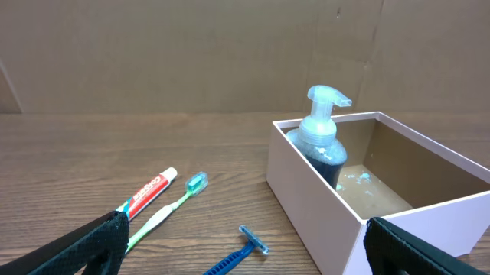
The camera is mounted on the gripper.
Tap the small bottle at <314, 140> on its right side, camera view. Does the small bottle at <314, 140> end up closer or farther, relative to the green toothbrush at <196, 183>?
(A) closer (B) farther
(A) closer
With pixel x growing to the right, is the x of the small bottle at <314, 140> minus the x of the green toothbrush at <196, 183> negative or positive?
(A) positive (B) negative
(A) positive
